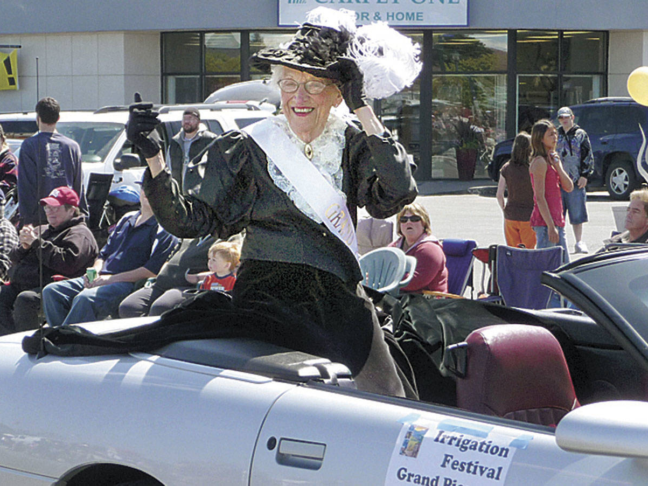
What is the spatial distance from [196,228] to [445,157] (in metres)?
37.4

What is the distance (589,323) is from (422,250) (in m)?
6.25

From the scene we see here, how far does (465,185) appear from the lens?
4242 centimetres

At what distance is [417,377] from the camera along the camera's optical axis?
22.0ft

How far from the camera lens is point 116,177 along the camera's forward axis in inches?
866

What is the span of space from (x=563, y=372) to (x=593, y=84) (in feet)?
127

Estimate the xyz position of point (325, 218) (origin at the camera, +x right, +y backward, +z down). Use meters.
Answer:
(0.01, -6.54, -0.08)

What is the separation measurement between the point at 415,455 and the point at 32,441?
1.64m

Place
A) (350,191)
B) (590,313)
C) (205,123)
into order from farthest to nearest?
(205,123), (350,191), (590,313)

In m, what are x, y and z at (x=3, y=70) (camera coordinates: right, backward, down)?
(-7.48, -44.81, -4.03)

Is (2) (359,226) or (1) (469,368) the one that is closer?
(1) (469,368)

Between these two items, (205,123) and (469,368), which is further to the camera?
(205,123)

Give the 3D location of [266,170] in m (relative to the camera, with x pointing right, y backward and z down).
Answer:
(-0.20, -6.72, -0.25)

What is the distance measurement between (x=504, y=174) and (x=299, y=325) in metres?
12.0

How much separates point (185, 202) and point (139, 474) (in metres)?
1.35

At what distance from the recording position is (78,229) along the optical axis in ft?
46.4

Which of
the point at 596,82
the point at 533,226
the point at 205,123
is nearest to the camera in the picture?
the point at 533,226

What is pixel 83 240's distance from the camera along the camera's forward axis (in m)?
14.2

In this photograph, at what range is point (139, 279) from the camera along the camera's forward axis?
45.1 ft

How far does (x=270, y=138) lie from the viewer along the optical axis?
6807 mm

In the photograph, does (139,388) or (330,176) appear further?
(330,176)

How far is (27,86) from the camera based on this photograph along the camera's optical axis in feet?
150

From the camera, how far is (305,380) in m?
5.41
